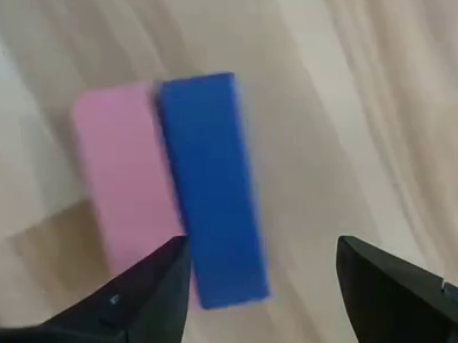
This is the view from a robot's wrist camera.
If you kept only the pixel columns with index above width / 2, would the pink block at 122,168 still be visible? no
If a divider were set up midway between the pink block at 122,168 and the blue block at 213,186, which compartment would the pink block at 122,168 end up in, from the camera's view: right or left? left
